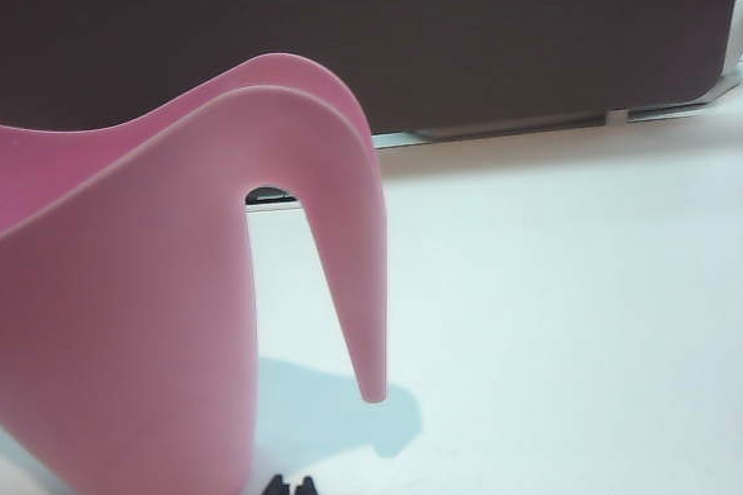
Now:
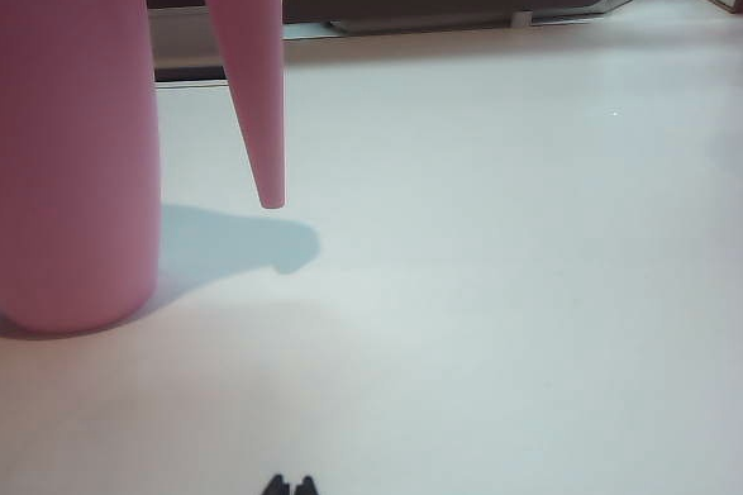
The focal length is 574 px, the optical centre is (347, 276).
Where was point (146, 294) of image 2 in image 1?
[240, 484]
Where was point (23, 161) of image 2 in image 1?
[126, 399]
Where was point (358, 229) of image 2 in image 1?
[461, 397]
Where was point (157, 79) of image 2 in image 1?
[248, 200]
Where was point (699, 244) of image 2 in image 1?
out of view
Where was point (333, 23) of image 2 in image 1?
[417, 132]
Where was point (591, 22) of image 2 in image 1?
[693, 115]
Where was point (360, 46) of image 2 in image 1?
[446, 154]
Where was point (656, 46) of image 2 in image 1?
out of view
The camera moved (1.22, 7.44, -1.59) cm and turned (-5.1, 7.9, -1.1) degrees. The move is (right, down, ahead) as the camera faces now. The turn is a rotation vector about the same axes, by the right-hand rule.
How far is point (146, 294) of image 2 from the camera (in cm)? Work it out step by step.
In image 1: (240, 484)
Lens distortion: small
Corrected for the turn = (240, 484) rotated by (5.1, -7.9, 1.1) degrees = (156, 431)
Disparity in y = 431 - 294 = 137 px
Pixels from centre = 431 - 276 = 155 px
Depth = (focal length * move down - pixels from centre * move ahead) / disparity = (574 * 7.44 - 155 * (-1.59)) / 137 = (4270.56 - (-246.45)) / 137 = 4517.01 / 137 = 33.0 cm
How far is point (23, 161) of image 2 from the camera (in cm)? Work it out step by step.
In image 1: (126, 399)
Lens distortion: small
Corrected for the turn = (126, 399) rotated by (5.1, -7.9, 1.1) degrees = (32, 347)
Disparity in y = 347 - 161 = 186 px
Pixels from centre = 347 - 276 = 71 px
Depth = (focal length * move down - pixels from centre * move ahead) / disparity = (574 * 7.44 - 71 * (-1.59)) / 186 = (4270.56 - (-112.89)) / 186 = 4383.45 / 186 = 23.6 cm
